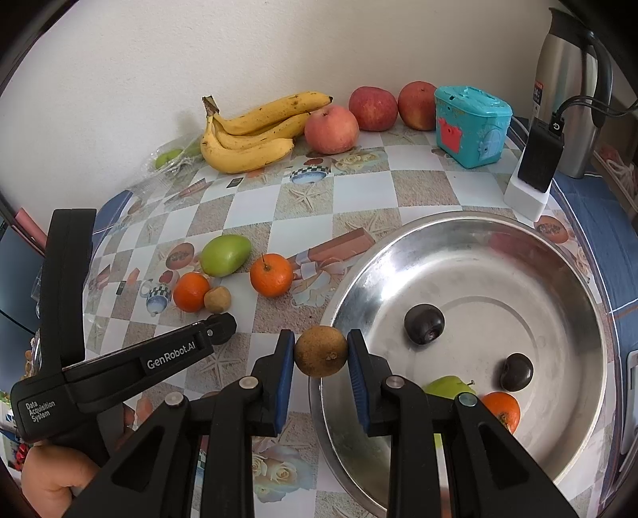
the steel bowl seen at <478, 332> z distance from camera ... 15 centimeters
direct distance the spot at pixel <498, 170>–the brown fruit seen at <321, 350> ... 30 centimeters
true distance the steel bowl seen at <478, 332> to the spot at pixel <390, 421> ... 13 centimeters
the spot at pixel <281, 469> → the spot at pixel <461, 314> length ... 18 centimeters
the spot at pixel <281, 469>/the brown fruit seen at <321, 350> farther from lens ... the spot at pixel <281, 469>
